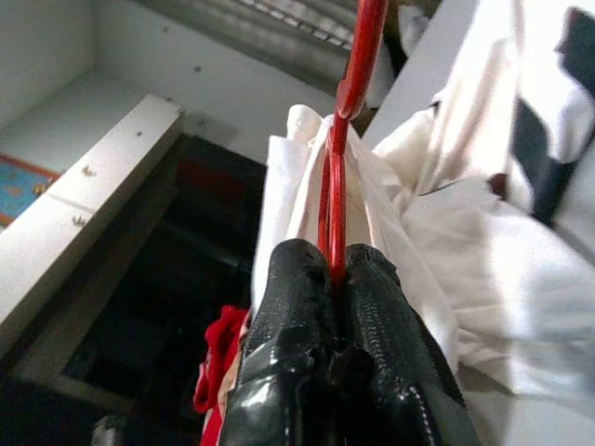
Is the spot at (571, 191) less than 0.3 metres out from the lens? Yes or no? Yes.
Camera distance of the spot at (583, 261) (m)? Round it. Approx. 0.15 metres.
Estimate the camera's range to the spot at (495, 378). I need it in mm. Approx. 176 millimetres.
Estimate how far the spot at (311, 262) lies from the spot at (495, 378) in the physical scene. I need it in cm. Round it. Approx. 15 centimetres.
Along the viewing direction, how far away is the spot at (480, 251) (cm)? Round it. Approx. 19 centimetres.
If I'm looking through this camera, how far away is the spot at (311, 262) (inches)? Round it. Approx. 3 inches.
